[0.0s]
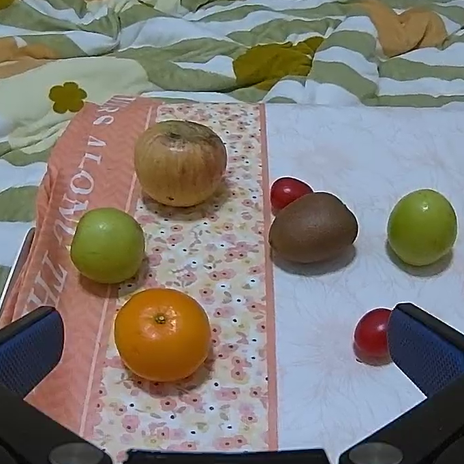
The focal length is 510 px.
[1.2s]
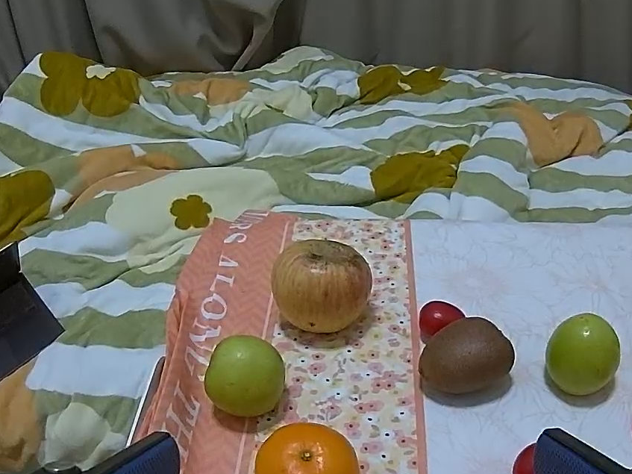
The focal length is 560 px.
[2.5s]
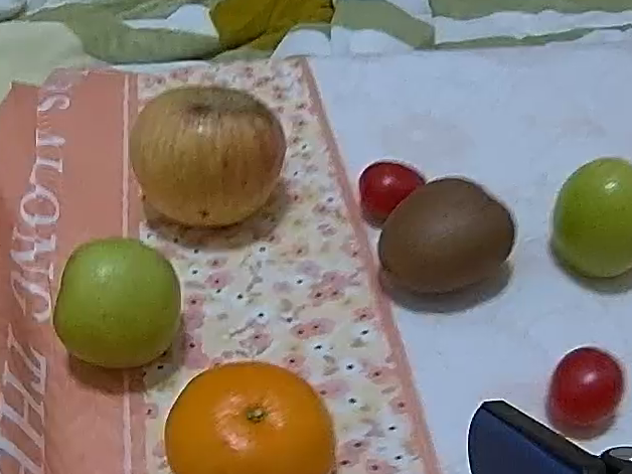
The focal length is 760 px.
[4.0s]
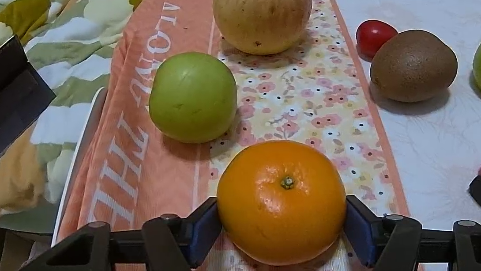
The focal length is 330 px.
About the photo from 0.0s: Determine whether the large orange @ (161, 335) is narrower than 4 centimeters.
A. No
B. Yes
A. No
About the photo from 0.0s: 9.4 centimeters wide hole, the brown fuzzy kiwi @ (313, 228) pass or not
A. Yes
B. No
A. Yes
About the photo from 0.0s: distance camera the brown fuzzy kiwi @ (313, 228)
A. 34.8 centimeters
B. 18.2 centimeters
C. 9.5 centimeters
A. 34.8 centimeters
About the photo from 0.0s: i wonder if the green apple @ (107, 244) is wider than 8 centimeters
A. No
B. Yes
A. No
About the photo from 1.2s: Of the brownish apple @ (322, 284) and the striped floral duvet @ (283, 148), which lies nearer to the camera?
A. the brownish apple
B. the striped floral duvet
A. the brownish apple
